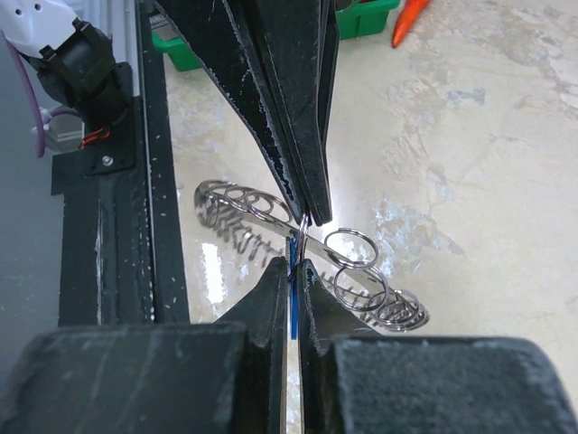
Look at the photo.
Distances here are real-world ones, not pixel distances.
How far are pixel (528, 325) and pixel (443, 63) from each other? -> about 0.393 m
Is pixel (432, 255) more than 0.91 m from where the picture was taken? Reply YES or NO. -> NO
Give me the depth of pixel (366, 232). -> about 0.446 m
